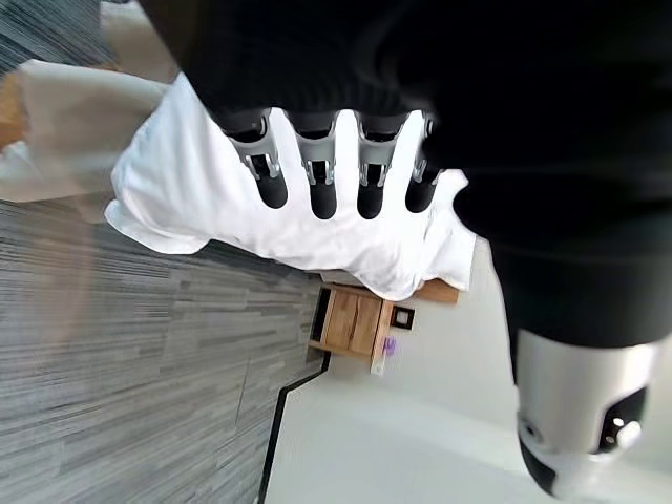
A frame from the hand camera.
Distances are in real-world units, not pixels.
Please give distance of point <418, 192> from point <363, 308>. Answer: Straight line: 157.8 cm.
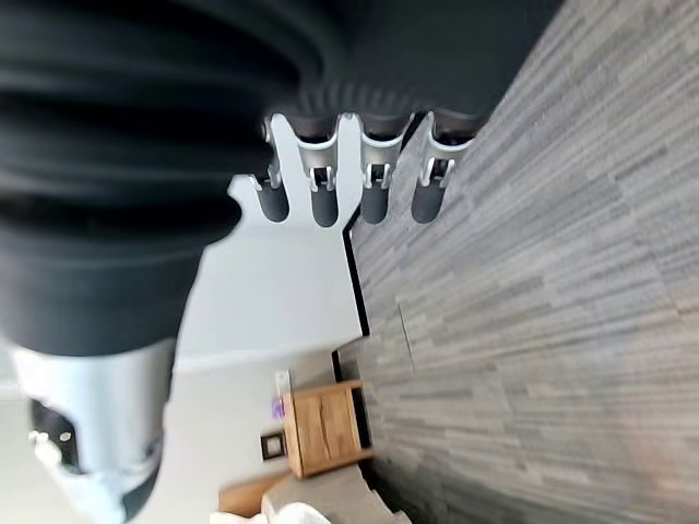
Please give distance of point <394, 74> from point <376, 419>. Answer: Straight line: 176.0 cm.
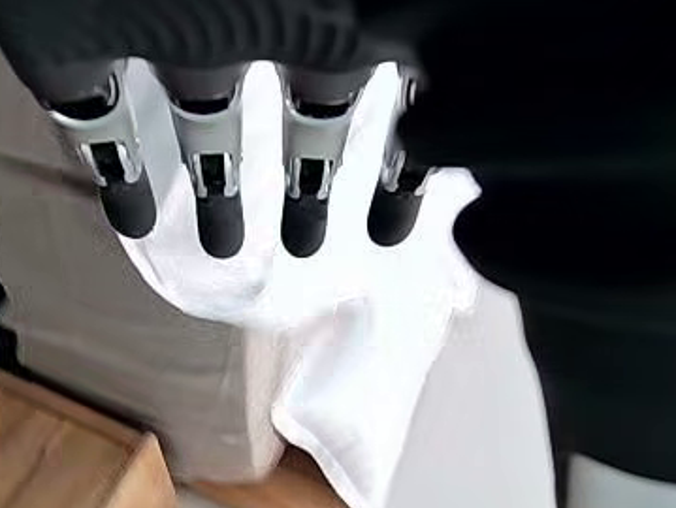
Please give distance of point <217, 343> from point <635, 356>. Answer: Straight line: 65.2 cm.
